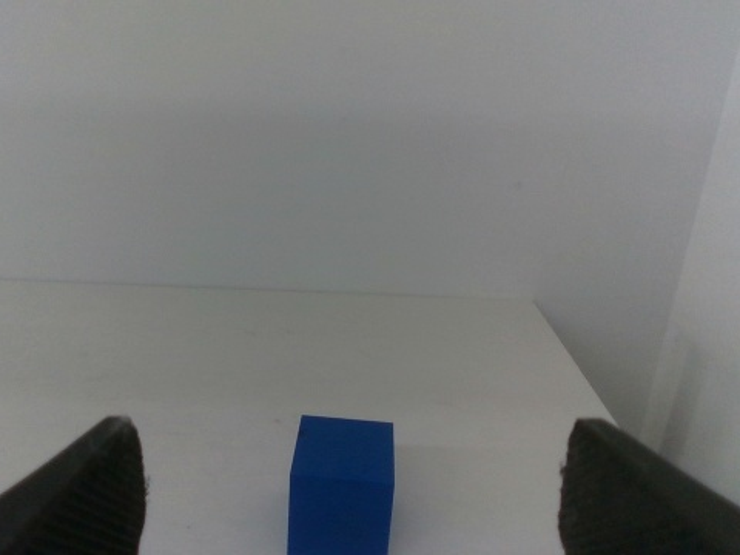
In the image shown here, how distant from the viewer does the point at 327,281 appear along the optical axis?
26.10 inches

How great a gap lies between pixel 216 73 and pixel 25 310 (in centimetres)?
26.1

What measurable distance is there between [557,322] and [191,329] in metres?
0.352

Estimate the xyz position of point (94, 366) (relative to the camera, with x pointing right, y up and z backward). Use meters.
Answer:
(-0.204, -0.066, -0.503)

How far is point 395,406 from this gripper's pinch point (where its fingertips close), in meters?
0.375

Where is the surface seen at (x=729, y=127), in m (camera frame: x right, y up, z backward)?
(0.302, 0.127, -0.618)

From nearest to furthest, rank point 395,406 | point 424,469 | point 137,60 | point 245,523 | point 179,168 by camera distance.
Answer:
point 245,523, point 424,469, point 395,406, point 137,60, point 179,168

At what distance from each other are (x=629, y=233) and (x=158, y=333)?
433mm

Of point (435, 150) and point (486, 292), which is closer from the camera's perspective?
point (435, 150)

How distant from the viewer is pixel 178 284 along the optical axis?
65.3cm

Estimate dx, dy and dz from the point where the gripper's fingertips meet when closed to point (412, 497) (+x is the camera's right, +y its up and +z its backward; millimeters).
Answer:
(27, -92, -281)

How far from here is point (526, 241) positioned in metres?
0.661

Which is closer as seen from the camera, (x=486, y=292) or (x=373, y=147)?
(x=373, y=147)

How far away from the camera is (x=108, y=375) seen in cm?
49.3

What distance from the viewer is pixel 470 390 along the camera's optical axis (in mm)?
516

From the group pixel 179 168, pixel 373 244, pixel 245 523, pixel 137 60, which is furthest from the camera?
pixel 373 244

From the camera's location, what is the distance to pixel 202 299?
2.066 ft

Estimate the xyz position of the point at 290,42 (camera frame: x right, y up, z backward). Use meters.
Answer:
(-0.066, 0.196, -0.579)

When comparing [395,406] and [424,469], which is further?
[395,406]

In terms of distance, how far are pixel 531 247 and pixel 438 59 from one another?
7.62 inches

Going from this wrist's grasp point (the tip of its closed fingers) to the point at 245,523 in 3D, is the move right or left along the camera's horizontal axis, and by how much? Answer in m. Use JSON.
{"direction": "left", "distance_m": 0.063}

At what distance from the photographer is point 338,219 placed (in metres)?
0.640

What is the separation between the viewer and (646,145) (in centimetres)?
63.5

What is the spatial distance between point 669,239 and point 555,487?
1.112ft

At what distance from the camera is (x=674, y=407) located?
688 millimetres

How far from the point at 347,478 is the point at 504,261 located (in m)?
0.385

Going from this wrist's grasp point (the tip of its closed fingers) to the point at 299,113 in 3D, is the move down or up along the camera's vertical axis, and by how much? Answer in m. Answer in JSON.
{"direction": "up", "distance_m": 0.175}
